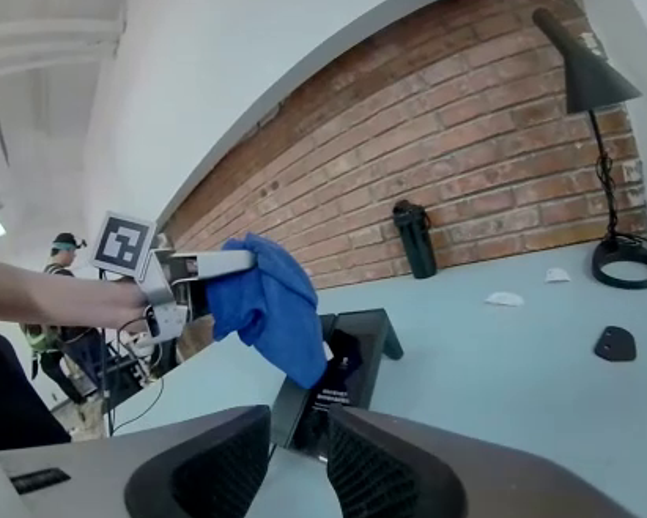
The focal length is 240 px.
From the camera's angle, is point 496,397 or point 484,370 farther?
point 484,370

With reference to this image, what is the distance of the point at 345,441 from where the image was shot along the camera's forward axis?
8.0cm

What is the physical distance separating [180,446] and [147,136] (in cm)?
158.0

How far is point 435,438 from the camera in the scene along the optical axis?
0.212 feet

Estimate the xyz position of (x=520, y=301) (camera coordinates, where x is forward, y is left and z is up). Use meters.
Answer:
(0.345, -0.338, -0.064)

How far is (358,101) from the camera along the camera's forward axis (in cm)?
63.9

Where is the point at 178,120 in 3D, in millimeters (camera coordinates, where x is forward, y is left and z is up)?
(894, 629, 638)

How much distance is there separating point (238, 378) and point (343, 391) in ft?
1.026

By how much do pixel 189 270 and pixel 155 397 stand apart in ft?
1.576

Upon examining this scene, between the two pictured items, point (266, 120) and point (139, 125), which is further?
point (139, 125)

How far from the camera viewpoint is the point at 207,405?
37.3 cm

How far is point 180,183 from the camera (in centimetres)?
101.3

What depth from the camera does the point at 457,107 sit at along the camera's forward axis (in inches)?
20.36

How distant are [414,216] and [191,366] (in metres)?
0.750

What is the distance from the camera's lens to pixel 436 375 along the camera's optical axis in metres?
0.273

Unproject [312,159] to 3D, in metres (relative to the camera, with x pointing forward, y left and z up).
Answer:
(0.772, 0.033, 0.330)

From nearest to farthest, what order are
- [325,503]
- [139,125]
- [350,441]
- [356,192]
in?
1. [350,441]
2. [325,503]
3. [356,192]
4. [139,125]

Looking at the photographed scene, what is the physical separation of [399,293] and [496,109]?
1.709 feet

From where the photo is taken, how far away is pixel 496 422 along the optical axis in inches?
6.82

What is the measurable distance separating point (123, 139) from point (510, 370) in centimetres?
213.4

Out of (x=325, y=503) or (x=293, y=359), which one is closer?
(x=325, y=503)

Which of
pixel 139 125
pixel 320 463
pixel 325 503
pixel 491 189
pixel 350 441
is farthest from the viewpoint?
pixel 139 125

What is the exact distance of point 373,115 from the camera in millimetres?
632
